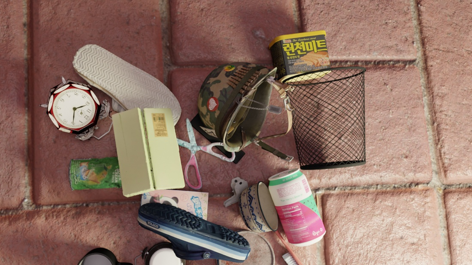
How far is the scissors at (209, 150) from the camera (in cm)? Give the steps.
Edges: (186, 120), (235, 156)
Physical span across the line of sight ≈ 14.3 cm
Apparent span = sqrt((235 - 186)^2 + (156 - 120)^2) = 61 px
Focal length ≈ 390 px
Distance = focal length * physical span / apparent span = 390 * 14.3 / 61 = 91.4 cm
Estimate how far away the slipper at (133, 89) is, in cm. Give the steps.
Edges: (73, 59), (179, 119)
Physical span across the line of sight ≈ 28.1 cm
Apparent span = sqrt((179 - 73)^2 + (119 - 59)^2) = 122 px
Distance = focal length * physical span / apparent span = 390 * 28.1 / 122 = 89.8 cm
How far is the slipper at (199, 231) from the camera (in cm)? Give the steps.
Edges: (138, 211), (247, 257)
Physical span across the line of sight ≈ 25.0 cm
Apparent span = sqrt((247 - 138)^2 + (257 - 211)^2) = 118 px
Distance = focal length * physical span / apparent span = 390 * 25.0 / 118 = 82.6 cm
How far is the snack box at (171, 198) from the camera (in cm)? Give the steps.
Edges: (141, 199), (208, 205)
Physical span across the line of sight ≈ 15.4 cm
Apparent span = sqrt((208 - 141)^2 + (205 - 199)^2) = 67 px
Distance = focal length * physical span / apparent span = 390 * 15.4 / 67 = 89.6 cm
